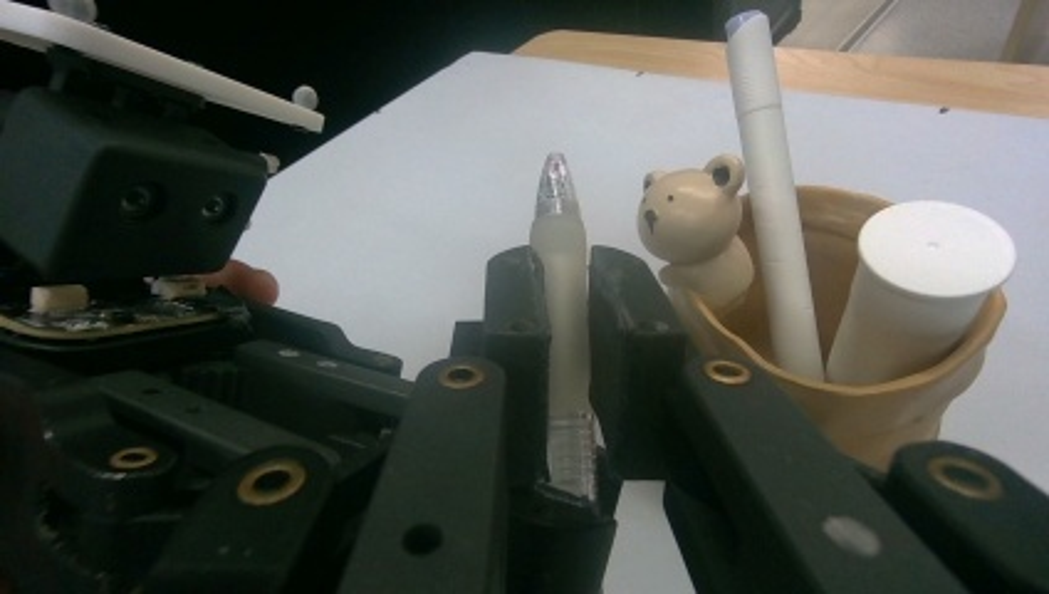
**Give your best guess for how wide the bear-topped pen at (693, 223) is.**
Probably around 2.5 cm.

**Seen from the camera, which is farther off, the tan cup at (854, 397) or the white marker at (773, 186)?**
The white marker is the farther one.

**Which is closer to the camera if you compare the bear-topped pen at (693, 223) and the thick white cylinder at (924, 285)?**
Should be the thick white cylinder.

